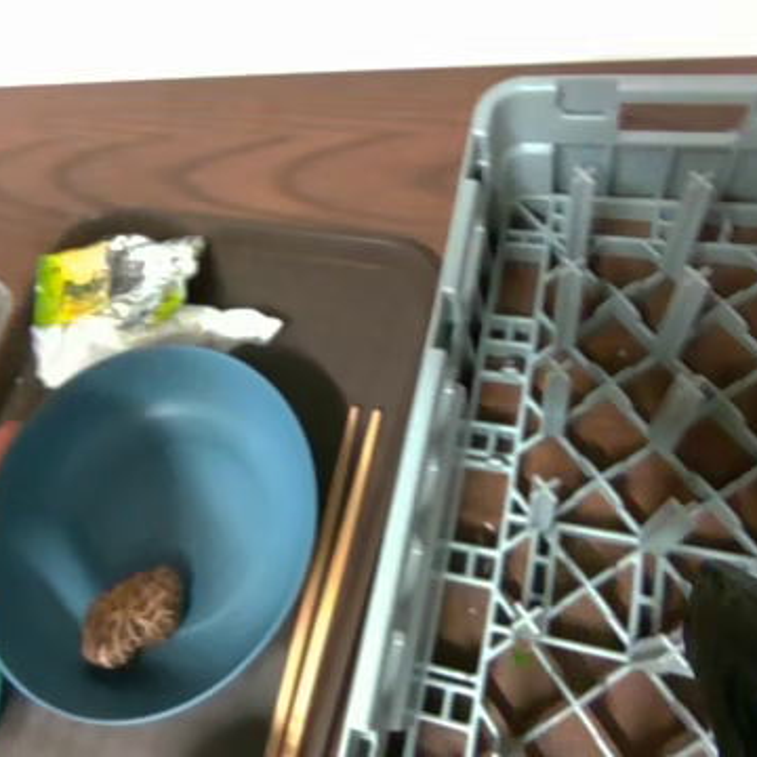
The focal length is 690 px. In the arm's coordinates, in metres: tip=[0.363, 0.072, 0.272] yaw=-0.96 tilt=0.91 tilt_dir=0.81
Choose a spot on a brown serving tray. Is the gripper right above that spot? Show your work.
Brown serving tray: at (343, 282)
Going straight down, the gripper lands at: (479, 687)
Error right in the picture: about -0.069 m
Error up in the picture: about 0.243 m
Picture right, in the arm's axes = (cos(yaw), sin(yaw)) = (cos(-0.96), sin(-0.96)) = (0.574, -0.819)
Picture up, in the arm's axes = (-sin(yaw), cos(yaw)) = (0.819, 0.574)
Move = error right * picture right + error up * picture up = -0.069 * (0.574, -0.819) + 0.243 * (0.819, 0.574) = (0.159, 0.196) m
Goal = tip + move = (0.363, 0.072) + (0.159, 0.196) = (0.522, 0.268) m
Distance to move = sqrt(0.159^2 + 0.196^2) = 0.252 m
Lined up (within 0.02 m)? 0.252 >= 0.02, so no
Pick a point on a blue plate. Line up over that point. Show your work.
Blue plate: at (158, 465)
Going straight down, the gripper lands at: (479, 687)
Error right in the picture: about -0.185 m
Error up in the picture: about 0.126 m
Picture right, in the arm's axes = (cos(yaw), sin(yaw)) = (cos(-0.96), sin(-0.96)) = (0.574, -0.819)
Picture up, in the arm's axes = (-sin(yaw), cos(yaw)) = (0.819, 0.574)
Move = error right * picture right + error up * picture up = -0.185 * (0.574, -0.819) + 0.126 * (0.819, 0.574) = (-0.003, 0.224) m
Goal = tip + move = (0.363, 0.072) + (-0.003, 0.224) = (0.360, 0.296) m
Distance to move = sqrt((-0.003)^2 + 0.224^2) = 0.224 m
Lined up already (within 0.02 m)? 0.224 >= 0.02, so no
